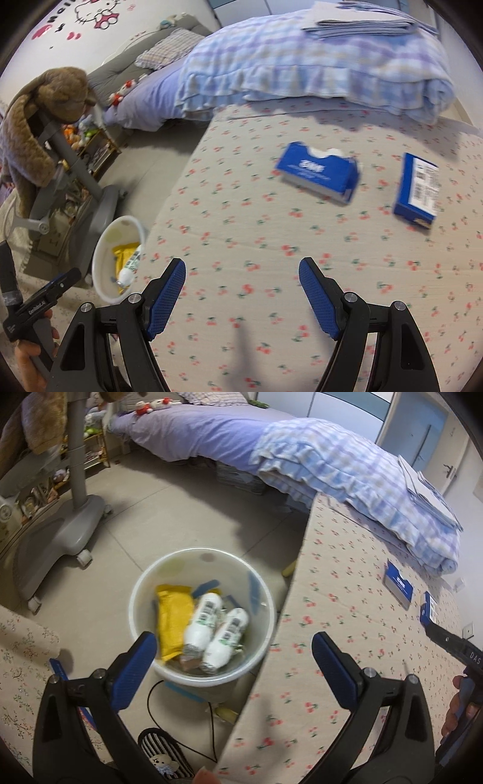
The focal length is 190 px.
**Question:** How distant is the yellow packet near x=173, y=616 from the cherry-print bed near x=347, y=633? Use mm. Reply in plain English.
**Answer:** 254 millimeters

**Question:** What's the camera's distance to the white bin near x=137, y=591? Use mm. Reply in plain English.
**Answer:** I'd estimate 210 millimeters.

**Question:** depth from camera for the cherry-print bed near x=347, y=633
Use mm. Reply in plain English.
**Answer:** Depth: 218 millimeters.

